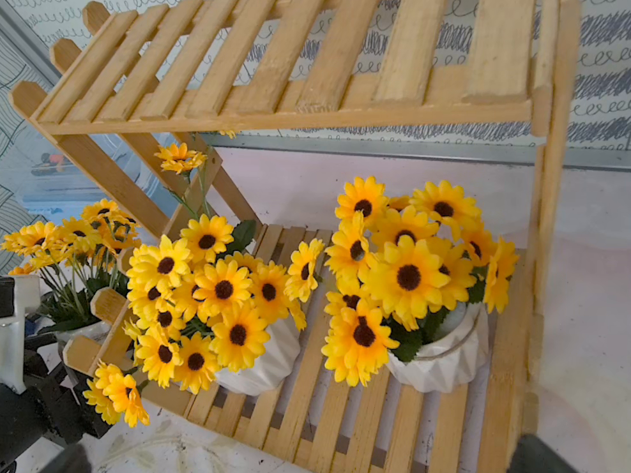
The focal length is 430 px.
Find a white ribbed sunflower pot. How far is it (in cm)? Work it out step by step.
Location: (268, 373)
Endpoints: (232, 392), (298, 334)
Apparent size = sqrt((298 - 232)^2 + (392 - 334)^2) = 88 px
True size: about 7.4 cm
Depth = focal length * true size / apparent size = 430 * 7.4 / 88 = 36.2 cm
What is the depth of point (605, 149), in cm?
43.2
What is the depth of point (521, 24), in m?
0.15
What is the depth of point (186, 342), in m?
0.29
